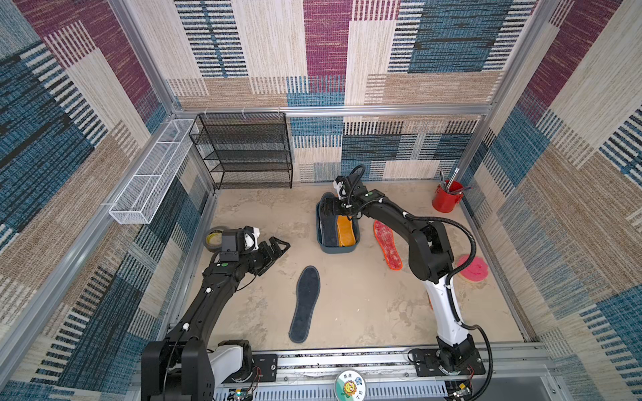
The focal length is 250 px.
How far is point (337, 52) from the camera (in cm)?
81.6
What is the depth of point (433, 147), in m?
1.130
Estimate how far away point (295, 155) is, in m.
1.149
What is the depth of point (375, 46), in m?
0.804
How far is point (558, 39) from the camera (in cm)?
70.6
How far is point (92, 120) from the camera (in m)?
0.627
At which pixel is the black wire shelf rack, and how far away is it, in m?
(238, 148), 1.105 m
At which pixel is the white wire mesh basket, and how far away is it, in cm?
(141, 197), 73.0 cm
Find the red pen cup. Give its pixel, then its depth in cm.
(446, 196), 105.0 cm
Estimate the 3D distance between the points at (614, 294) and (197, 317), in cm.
91.2
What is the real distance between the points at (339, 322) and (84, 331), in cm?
66.3
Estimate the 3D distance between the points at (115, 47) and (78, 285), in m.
0.633
